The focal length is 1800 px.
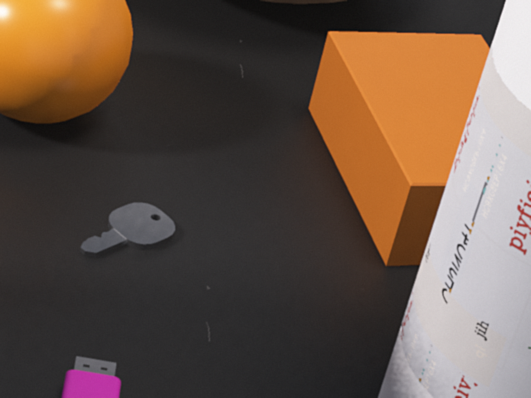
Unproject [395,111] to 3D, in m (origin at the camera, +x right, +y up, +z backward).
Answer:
(0.052, 0.035, -0.724)

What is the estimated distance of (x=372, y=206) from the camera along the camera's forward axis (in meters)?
0.720

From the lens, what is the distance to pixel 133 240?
27.00 inches

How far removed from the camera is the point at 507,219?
21.42 inches

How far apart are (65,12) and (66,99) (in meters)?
0.035

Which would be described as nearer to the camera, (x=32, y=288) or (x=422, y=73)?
(x=32, y=288)

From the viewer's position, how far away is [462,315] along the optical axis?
0.570 meters

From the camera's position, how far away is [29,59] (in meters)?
0.697

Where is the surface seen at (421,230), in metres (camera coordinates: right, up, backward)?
(0.061, -0.012, -0.702)

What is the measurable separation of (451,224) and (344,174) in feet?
0.596

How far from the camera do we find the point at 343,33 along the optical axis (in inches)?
30.09

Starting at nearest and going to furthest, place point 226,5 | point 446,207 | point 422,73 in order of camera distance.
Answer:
point 446,207 < point 422,73 < point 226,5

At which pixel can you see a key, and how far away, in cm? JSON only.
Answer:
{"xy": [132, 230], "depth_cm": 69.1}

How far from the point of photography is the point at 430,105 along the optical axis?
732 mm

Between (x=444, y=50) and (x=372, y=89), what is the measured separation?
53 millimetres

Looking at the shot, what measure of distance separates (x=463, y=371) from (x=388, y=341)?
97 millimetres

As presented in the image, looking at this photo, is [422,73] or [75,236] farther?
[422,73]

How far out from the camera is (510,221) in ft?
1.783
